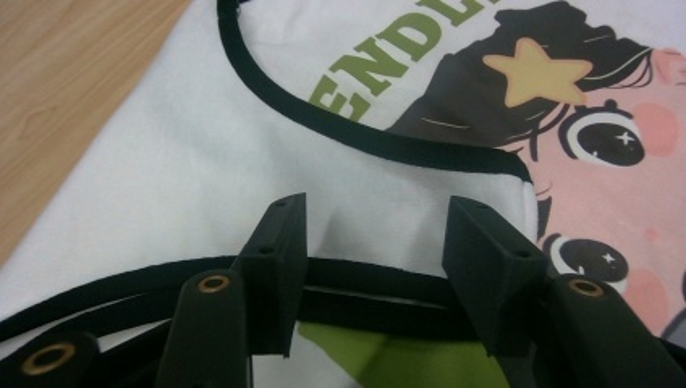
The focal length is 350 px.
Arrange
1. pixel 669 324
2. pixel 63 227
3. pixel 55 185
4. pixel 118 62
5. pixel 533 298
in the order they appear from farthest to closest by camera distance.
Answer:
pixel 118 62
pixel 55 185
pixel 63 227
pixel 669 324
pixel 533 298

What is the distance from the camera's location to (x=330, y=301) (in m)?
0.107

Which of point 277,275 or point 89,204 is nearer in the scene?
point 277,275

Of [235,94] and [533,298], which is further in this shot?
[235,94]

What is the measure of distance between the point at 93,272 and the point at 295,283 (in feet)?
0.274

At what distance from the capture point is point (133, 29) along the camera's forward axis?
7.22 inches

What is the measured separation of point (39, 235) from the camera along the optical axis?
12.3cm

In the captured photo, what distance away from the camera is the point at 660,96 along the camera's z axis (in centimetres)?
12.2

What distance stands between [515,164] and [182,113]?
0.409 ft

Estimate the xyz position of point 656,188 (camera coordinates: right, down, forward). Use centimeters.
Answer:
(9.9, -0.2, 11.0)

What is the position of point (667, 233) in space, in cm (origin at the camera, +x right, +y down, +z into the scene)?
(9.7, 1.2, 10.4)

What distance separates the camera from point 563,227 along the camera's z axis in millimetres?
107

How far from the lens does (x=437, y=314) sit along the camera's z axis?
0.097 m

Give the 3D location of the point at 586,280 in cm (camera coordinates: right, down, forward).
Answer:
(4.6, 1.6, 6.5)

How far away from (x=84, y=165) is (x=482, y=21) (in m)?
0.170

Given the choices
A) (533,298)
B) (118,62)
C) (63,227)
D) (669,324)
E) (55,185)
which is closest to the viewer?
(533,298)

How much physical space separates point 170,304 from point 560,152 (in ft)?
0.432

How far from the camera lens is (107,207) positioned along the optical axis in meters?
0.127

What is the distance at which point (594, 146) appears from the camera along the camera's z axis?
4.64 inches

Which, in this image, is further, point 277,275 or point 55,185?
point 55,185

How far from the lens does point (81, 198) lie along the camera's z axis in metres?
0.128

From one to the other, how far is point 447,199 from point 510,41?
0.081 meters
